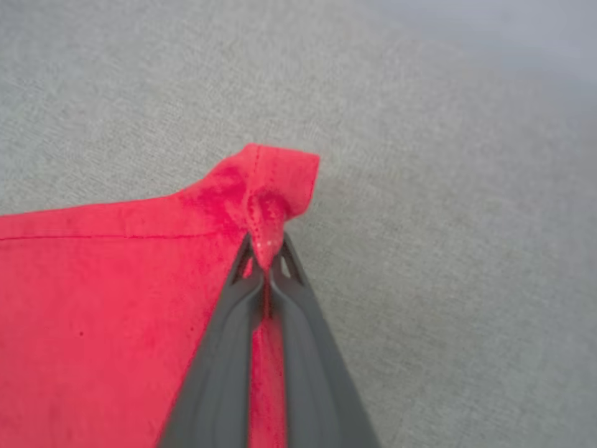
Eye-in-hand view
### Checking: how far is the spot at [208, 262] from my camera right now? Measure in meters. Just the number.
0.161

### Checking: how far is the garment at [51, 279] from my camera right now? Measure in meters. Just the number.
0.156

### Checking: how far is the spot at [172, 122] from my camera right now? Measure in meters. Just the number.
0.192

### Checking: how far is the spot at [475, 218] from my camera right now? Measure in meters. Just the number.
0.205

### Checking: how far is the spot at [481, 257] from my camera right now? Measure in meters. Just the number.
0.200

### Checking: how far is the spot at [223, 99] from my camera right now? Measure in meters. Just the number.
0.201

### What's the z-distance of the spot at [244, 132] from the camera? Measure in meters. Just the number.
0.197

